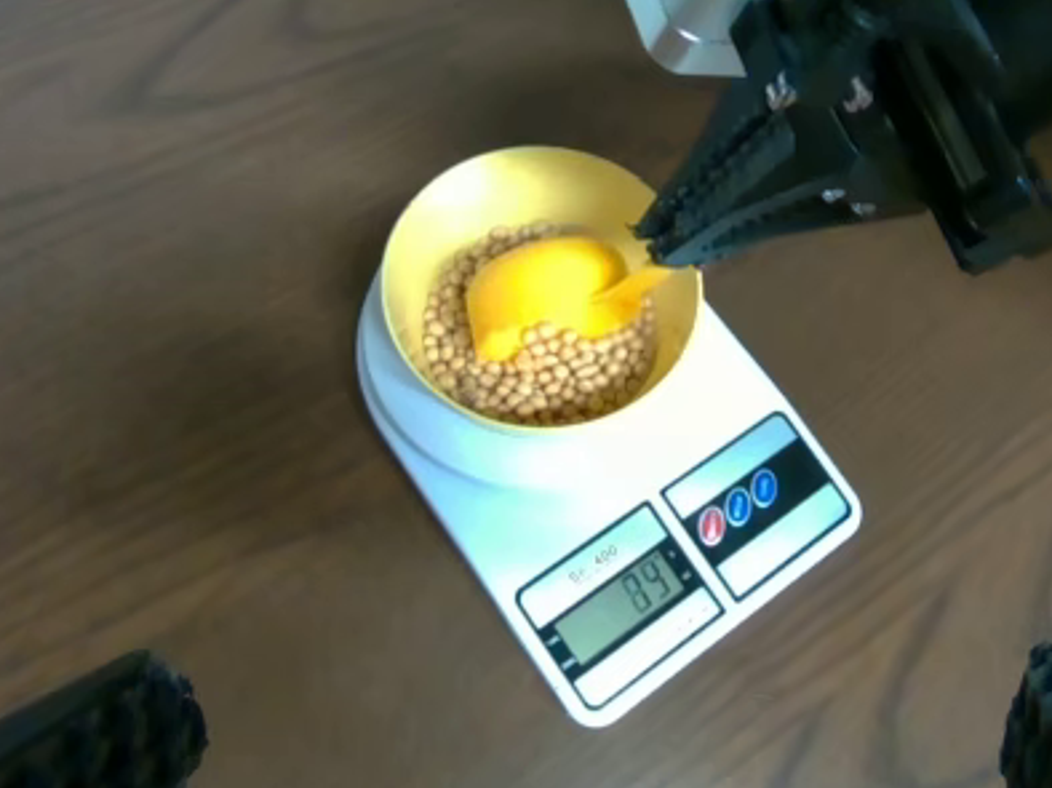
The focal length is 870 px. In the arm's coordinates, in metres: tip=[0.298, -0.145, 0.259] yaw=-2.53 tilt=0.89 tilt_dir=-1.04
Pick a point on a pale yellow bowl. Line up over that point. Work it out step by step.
Pale yellow bowl: pixel (530, 185)
Going straight down, the gripper lands at: (533, 774)
Error right in the image: about -0.014 m
Error up in the image: about 0.215 m
Image right, in the arm's axes = (cos(yaw), sin(yaw)) = (cos(-2.53), sin(-2.53)) = (-0.819, -0.574)
Image up, in the arm's axes = (-sin(yaw), cos(yaw)) = (0.574, -0.819)
Move = error right * image right + error up * image up = -0.014 * (-0.819, -0.574) + 0.215 * (0.574, -0.819) = (0.135, -0.168) m
New position = tip + move = (0.298, -0.145) + (0.135, -0.168) = (0.433, -0.313) m
Length of the move = sqrt(0.135^2 + (-0.168)^2) = 0.216 m
Lined up before moving (within 0.02 m)? 0.216 >= 0.02, so no
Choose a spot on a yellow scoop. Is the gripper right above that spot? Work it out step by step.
Yellow scoop: pixel (559, 281)
Going straight down, the gripper lands at: (533, 774)
Error right in the image: about -0.001 m
Error up in the image: about 0.151 m
Image right, in the arm's axes = (cos(yaw), sin(yaw)) = (cos(-2.53), sin(-2.53)) = (-0.819, -0.574)
Image up, in the arm's axes = (-sin(yaw), cos(yaw)) = (0.574, -0.819)
Move = error right * image right + error up * image up = -0.001 * (-0.819, -0.574) + 0.151 * (0.574, -0.819) = (0.087, -0.123) m
New position = tip + move = (0.298, -0.145) + (0.087, -0.123) = (0.385, -0.268) m
Length of the move = sqrt(0.087^2 + (-0.123)^2) = 0.151 m
Lined up (within 0.02 m)? 0.151 >= 0.02, so no
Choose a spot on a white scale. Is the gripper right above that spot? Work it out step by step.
White scale: pixel (636, 527)
Going straight down, the gripper lands at: (533, 774)
Error right in the image: about 0.037 m
Error up in the image: about 0.093 m
Image right, in the arm's axes = (cos(yaw), sin(yaw)) = (cos(-2.53), sin(-2.53)) = (-0.819, -0.574)
Image up, in the arm's axes = (-sin(yaw), cos(yaw)) = (0.574, -0.819)
Move = error right * image right + error up * image up = 0.037 * (-0.819, -0.574) + 0.093 * (0.574, -0.819) = (0.023, -0.097) m
New position = tip + move = (0.298, -0.145) + (0.023, -0.097) = (0.321, -0.242) m
Length of the move = sqrt(0.023^2 + (-0.097)^2) = 0.100 m
Lined up (within 0.02 m)? 0.100 >= 0.02, so no
